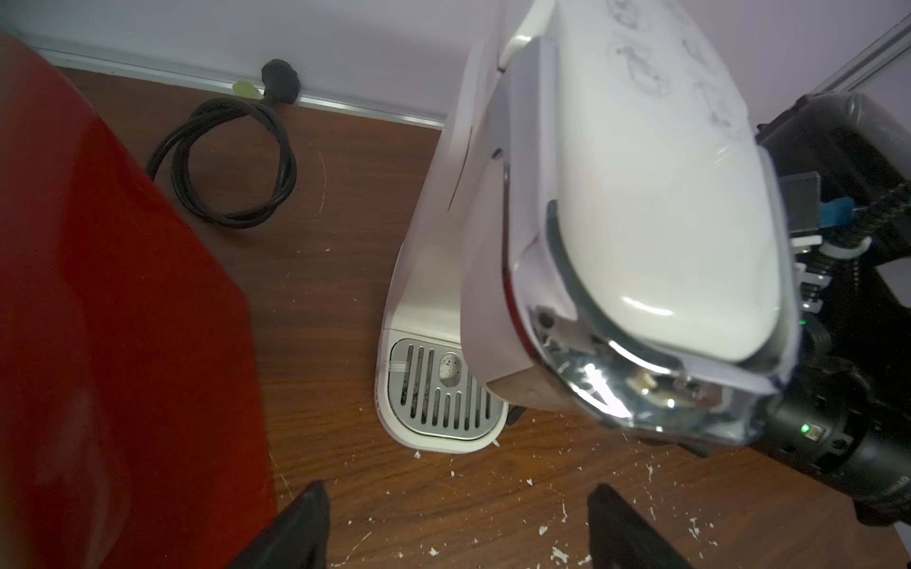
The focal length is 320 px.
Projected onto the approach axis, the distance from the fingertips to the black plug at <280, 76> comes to 0.34 m.
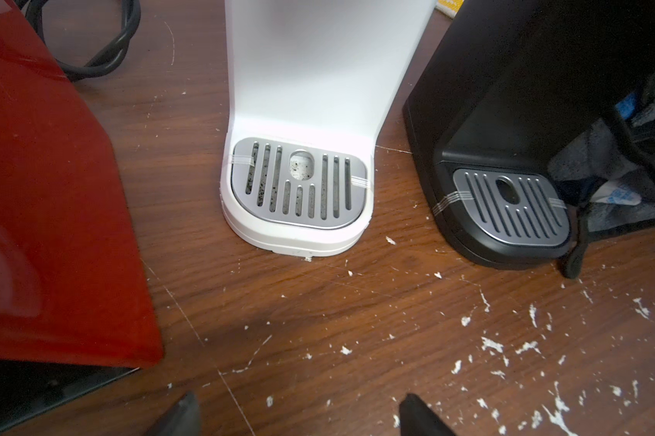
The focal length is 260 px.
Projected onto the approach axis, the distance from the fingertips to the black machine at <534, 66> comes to 0.14 m.
